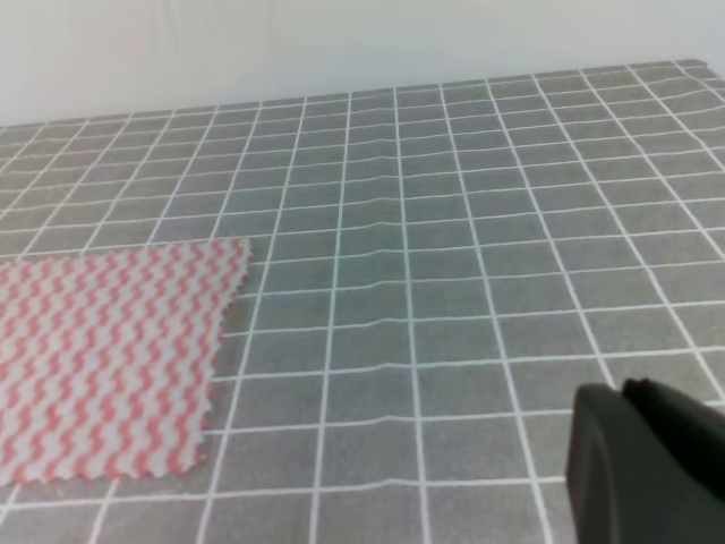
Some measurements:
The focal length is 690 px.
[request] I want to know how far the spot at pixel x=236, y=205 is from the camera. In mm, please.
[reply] 444 millimeters from the camera.
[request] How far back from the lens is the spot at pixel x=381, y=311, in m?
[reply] The camera is 0.332 meters from the spot at pixel x=381, y=311.
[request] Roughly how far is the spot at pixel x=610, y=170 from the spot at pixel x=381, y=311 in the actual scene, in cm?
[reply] That's roughly 19.1 centimeters.
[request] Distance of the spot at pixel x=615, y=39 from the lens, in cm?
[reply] I'd say 54.3 centimeters.
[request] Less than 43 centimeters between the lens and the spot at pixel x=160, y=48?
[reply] No.
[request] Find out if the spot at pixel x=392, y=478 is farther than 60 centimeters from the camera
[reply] No.
